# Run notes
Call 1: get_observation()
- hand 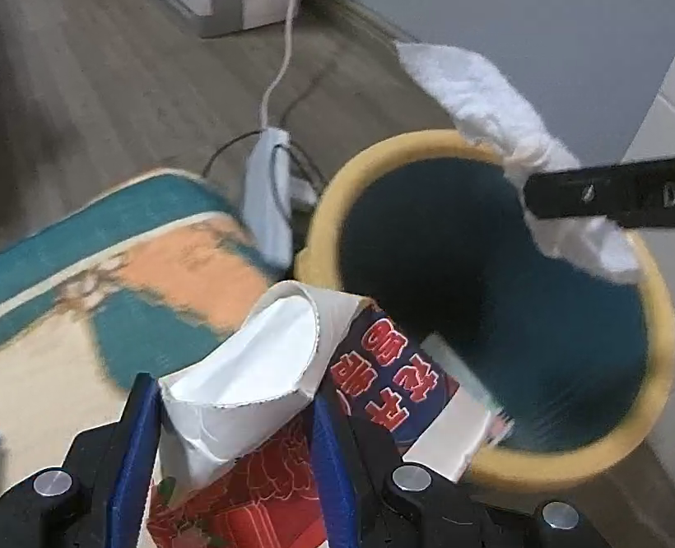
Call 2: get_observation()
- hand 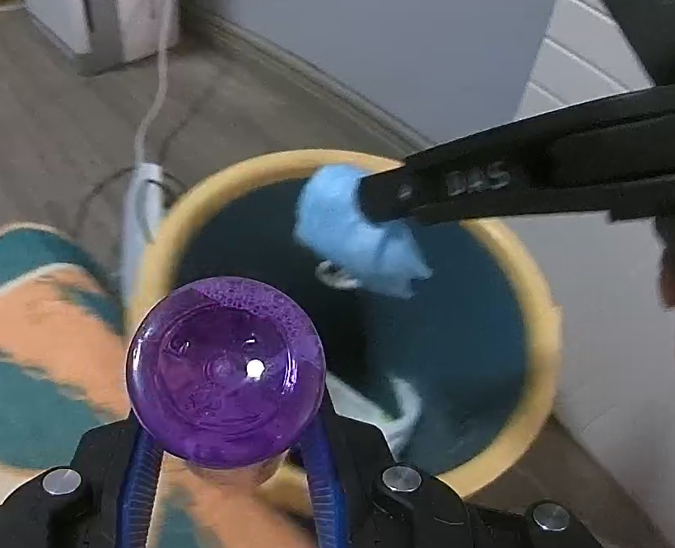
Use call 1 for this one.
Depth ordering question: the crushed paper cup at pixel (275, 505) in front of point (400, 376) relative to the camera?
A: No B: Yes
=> B
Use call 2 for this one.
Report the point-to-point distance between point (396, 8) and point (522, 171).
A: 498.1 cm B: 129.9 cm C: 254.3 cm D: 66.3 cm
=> D
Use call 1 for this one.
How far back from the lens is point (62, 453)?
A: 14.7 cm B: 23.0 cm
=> B
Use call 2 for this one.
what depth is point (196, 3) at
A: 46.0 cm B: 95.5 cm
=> B
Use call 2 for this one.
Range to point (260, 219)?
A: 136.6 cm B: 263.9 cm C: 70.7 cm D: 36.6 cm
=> D
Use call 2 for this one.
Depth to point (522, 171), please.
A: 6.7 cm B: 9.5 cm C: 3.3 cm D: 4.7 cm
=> B
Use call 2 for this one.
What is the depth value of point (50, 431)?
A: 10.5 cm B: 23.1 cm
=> B
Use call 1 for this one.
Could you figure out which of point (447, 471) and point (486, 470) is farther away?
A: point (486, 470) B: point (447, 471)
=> A
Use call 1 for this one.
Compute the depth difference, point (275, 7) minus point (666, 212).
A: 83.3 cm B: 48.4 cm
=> A
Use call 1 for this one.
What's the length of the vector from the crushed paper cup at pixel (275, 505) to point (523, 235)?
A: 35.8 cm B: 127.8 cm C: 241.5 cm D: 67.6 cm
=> A
